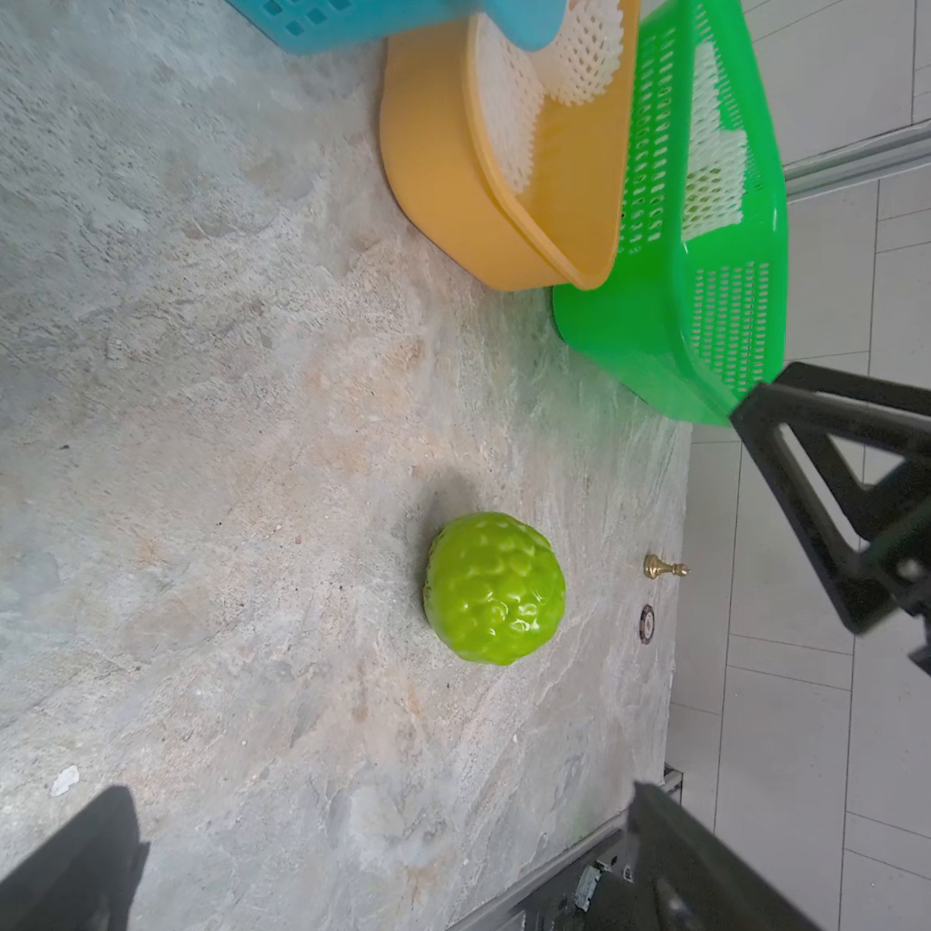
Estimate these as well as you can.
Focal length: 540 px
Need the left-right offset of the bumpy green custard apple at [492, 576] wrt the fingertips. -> That's 5.0 cm right.
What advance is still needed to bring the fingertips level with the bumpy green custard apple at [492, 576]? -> 15.2 cm more.
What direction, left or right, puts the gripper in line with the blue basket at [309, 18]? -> left
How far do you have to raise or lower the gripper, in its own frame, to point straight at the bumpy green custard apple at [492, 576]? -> It's 6.2 cm down in the gripper's frame.
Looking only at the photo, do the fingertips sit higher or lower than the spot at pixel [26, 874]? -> The fingertips are higher in the photo.
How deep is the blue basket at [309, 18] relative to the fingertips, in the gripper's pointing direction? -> Roughly 18.6 cm.
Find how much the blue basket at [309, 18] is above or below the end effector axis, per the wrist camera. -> 14.4 cm up in the wrist view.
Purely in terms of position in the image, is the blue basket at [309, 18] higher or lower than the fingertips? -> In the image, the blue basket at [309, 18] appears higher than the fingertips.
